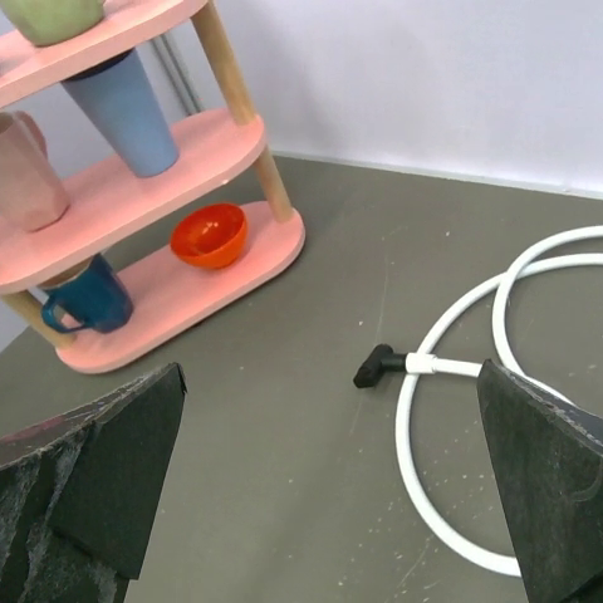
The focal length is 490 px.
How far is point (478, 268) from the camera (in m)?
0.636
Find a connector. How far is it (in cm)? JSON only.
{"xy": [372, 369], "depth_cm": 53.7}
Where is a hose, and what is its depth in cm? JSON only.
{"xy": [446, 367], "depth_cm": 53.6}
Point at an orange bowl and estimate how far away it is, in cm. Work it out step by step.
Position in the image: (210, 235)
Endpoints: (171, 236), (248, 236)
Size in the image = 248 − 171 = 77 px
Real size ≈ 11.2 cm
Depth = focal length × real size ÷ size in the image = 490 × 11.2 ÷ 77 = 71.3 cm
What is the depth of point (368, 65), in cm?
73.5
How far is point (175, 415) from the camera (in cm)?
14.1
